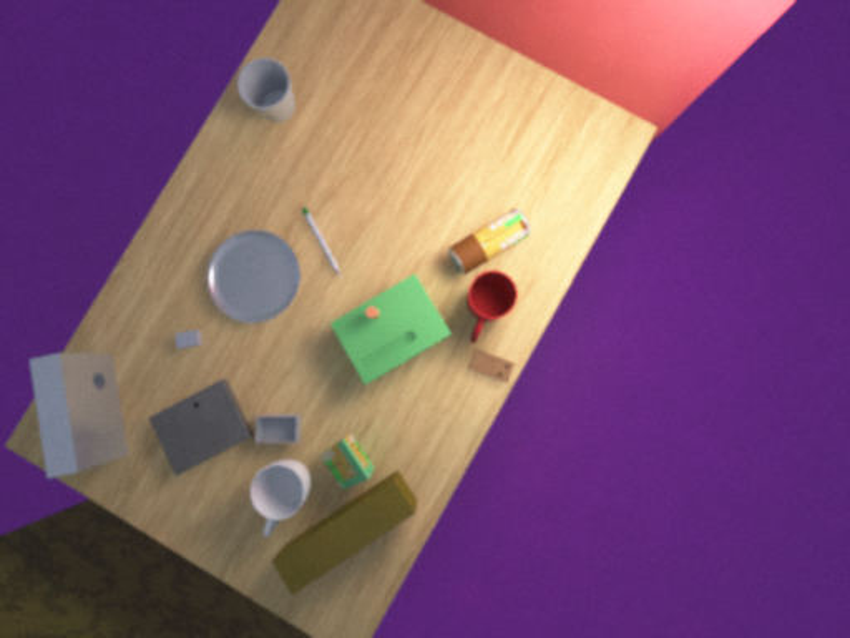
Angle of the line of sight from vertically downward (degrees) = 4°
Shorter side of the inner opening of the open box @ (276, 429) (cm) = 3.9 cm
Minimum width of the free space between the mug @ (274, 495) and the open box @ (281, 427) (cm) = 2.7 cm
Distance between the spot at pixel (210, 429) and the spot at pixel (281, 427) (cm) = 11.5 cm
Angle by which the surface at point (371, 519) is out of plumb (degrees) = 90°
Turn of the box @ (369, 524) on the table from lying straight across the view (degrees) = 33°
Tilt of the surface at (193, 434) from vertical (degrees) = 90°
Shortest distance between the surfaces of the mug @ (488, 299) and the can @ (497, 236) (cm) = 1.8 cm
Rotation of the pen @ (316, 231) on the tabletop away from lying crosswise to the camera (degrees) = 61°
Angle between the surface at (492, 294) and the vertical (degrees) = 89°
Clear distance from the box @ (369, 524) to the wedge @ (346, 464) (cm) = 2.1 cm
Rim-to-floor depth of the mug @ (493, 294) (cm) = 8.1 cm
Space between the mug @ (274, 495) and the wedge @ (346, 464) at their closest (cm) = 3.0 cm
